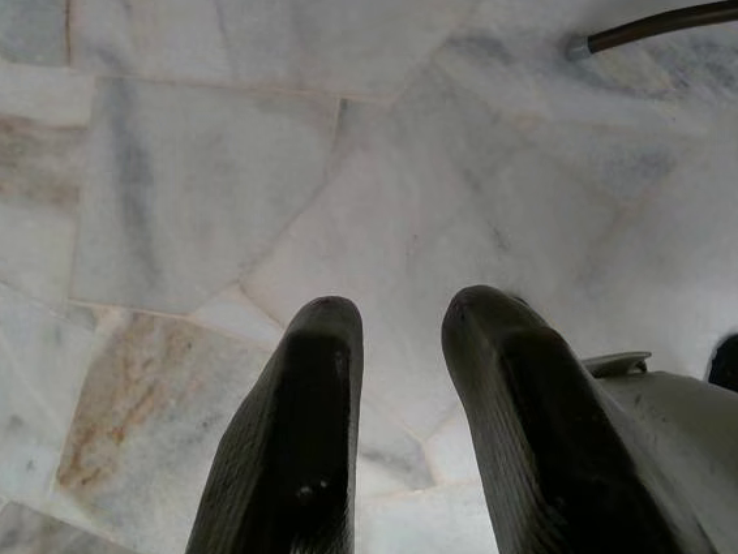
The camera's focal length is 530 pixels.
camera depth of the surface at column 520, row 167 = 0.683 m
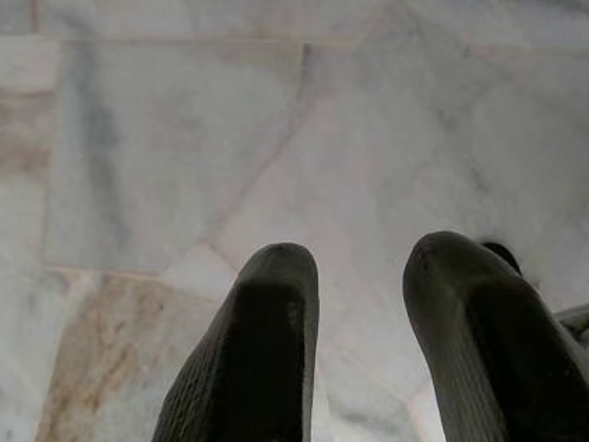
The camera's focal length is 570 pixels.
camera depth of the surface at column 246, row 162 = 0.747 m
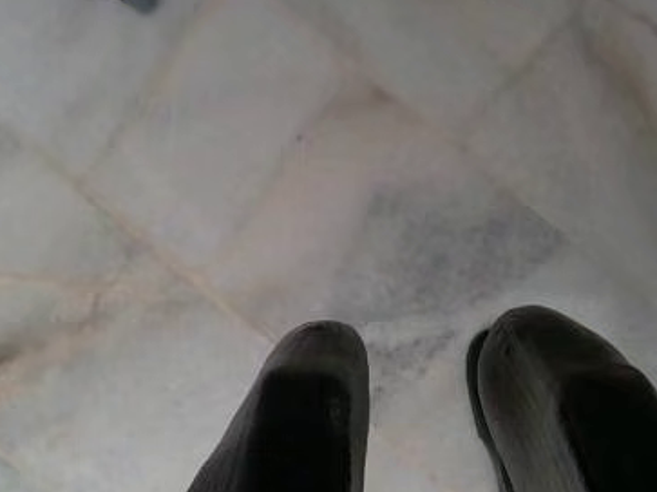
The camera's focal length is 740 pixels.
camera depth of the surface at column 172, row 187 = 0.714 m
